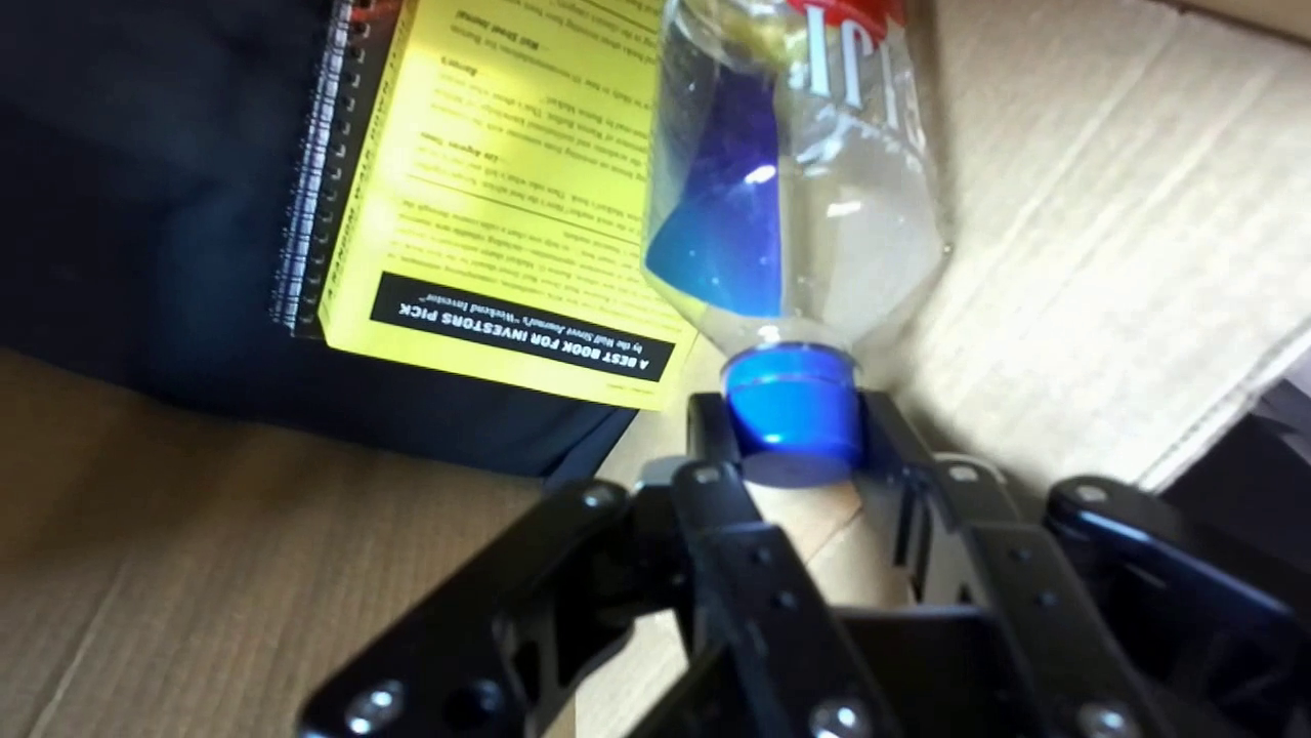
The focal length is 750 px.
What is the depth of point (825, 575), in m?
0.194
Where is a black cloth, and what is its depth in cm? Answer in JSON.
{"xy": [152, 85], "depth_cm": 25.8}
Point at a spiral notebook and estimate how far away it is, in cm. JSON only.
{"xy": [462, 257], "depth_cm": 28.0}
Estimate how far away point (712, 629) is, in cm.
9.9
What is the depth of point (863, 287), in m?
0.162
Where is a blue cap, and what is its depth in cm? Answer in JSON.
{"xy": [790, 382], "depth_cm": 15.2}
